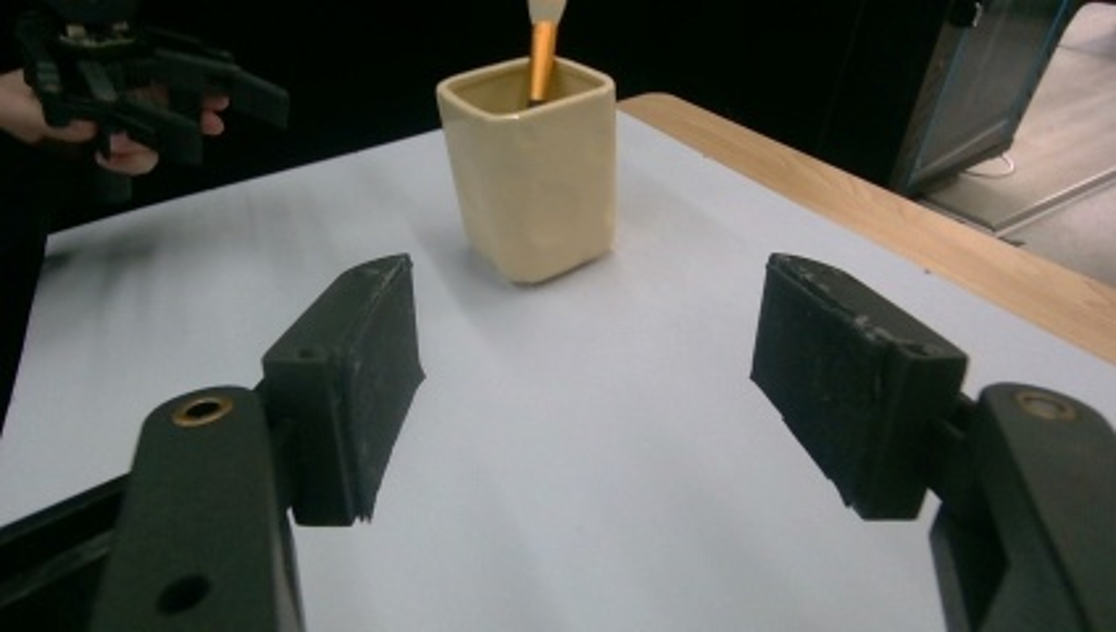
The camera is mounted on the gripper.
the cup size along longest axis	0.138 m
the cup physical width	0.094 m
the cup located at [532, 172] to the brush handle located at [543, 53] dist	0.090 m
